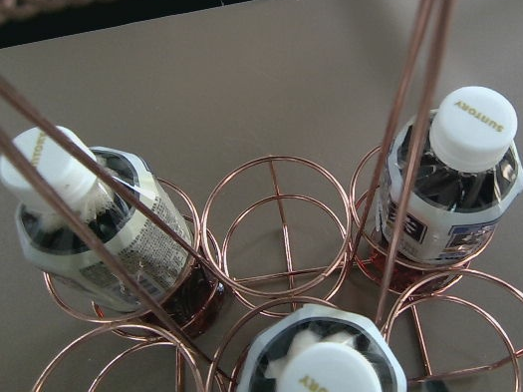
The cap @ (474, 125) is roughly 3 centimetres across.
Along the camera's viewing axis, the cap @ (474, 125) is 18 centimetres out.
